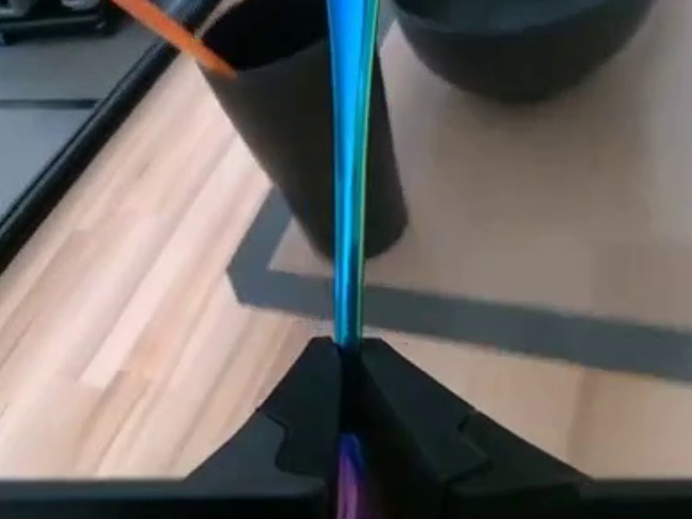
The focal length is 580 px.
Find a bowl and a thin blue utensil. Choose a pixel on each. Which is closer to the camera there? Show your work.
Bowl: pixel (528, 8), depth ≈ 38.9 cm
Thin blue utensil: pixel (346, 156), depth ≈ 9.9 cm
Compare the depths: 9.9 < 38.9
Answer: thin blue utensil
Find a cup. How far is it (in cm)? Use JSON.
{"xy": [313, 113], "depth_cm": 23.6}
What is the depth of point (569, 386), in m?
0.244
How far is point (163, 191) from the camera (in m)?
0.426
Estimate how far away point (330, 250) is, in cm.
32.0
